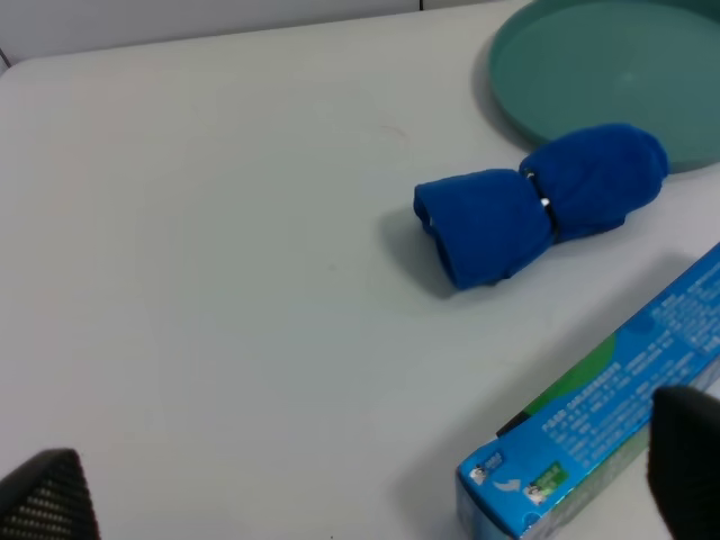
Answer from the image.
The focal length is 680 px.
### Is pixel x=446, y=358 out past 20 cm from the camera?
yes

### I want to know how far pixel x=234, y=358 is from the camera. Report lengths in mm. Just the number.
434

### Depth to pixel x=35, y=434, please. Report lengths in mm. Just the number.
412

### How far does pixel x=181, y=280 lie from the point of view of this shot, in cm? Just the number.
47.9

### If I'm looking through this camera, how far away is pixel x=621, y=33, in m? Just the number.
0.614

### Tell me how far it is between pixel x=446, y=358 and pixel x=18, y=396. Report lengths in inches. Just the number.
10.5

